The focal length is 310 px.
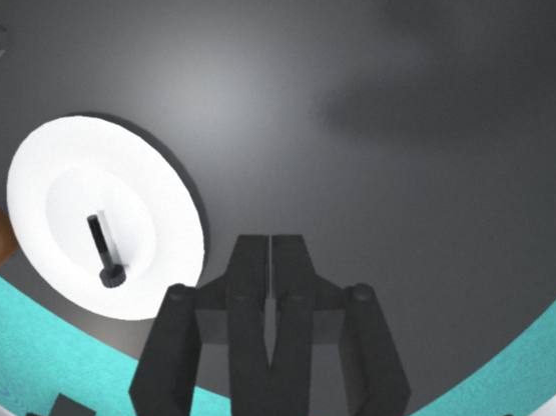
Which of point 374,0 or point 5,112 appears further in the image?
point 5,112

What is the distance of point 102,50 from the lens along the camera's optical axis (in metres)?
0.21

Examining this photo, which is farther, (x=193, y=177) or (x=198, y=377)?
(x=198, y=377)

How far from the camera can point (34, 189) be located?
254mm

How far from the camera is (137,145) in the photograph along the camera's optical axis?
0.23 m

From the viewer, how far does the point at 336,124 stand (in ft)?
0.80

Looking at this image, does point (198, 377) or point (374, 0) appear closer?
point (374, 0)

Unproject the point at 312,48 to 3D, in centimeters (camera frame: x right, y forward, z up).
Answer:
(2.7, 21.8, 12.2)

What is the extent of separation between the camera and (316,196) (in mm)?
273

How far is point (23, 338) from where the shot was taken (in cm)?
149.3

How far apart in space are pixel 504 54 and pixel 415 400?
1.769ft

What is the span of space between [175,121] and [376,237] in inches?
8.31

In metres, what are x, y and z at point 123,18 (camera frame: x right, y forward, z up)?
(-0.123, 0.200, 0.155)

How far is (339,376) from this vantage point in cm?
39.7

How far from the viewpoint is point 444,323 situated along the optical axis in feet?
1.16

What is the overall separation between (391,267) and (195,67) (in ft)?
0.87

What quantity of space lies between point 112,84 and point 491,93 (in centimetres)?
33.4
